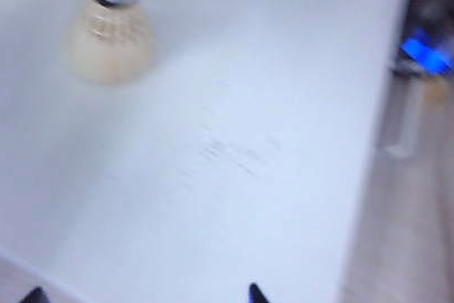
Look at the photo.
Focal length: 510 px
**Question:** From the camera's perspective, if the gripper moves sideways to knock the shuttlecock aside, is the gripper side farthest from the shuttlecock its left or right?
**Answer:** right

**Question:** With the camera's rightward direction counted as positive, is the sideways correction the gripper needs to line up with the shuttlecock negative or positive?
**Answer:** negative

